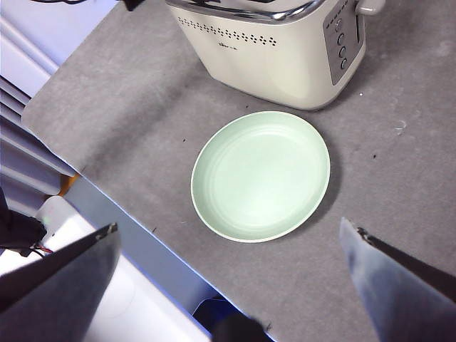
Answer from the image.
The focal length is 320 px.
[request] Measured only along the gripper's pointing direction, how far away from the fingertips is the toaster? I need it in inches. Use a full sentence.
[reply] In the gripper's forward direction, the gap from the tips to the toaster measures 10.9 inches.
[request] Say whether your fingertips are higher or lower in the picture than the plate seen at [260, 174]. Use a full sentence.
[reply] The fingertips are lower in the picture.
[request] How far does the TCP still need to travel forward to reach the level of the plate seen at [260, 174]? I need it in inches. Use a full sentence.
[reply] The approach-axis offset between the TCP and the plate is 12.1 inches.
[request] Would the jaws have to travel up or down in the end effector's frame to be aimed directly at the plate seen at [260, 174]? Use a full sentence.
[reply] In the gripper's frame, pointing straight at the plate seen at [260, 174] requires the gripper to move down.
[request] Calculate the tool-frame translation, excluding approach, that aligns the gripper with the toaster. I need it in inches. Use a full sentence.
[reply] To point right at the toaster, I need to shift 2.5 inches to the right and 2.5 inches up.
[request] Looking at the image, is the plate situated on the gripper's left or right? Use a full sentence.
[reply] From the hand's current position, the plate is to the right.
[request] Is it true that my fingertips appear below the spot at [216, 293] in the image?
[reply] No.
